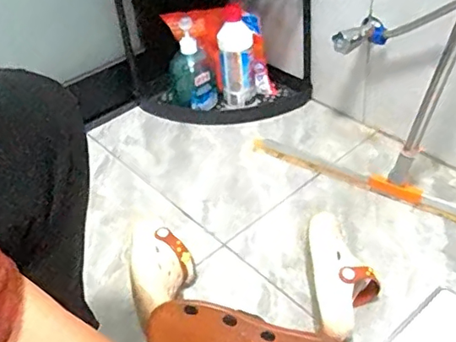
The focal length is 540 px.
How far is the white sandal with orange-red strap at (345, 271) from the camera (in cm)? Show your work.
Edge pixels: (328, 212), (346, 341)
Physical size ≈ 16.3 cm
Size in the image = √((346 - 328)² + (341 - 212)²) = 130 px
Distance = focal length × physical size / size in the image = 540 × 16.3 / 130 = 67.7 cm
